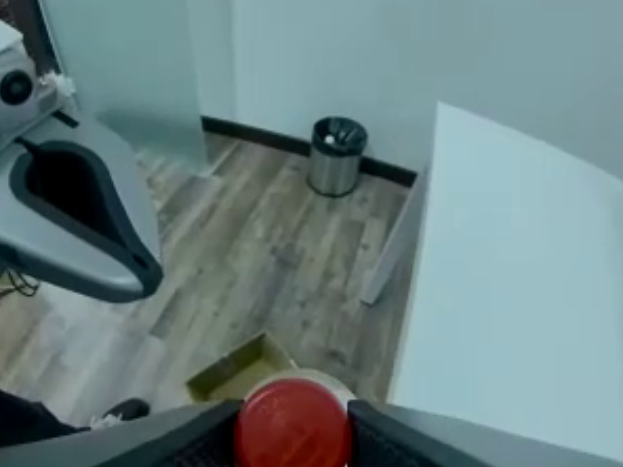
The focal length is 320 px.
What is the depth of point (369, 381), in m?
1.011
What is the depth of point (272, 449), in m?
0.081
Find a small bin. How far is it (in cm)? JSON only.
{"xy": [339, 139], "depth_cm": 140.4}
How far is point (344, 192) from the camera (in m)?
1.494
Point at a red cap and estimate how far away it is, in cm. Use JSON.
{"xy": [293, 434], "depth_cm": 8.3}
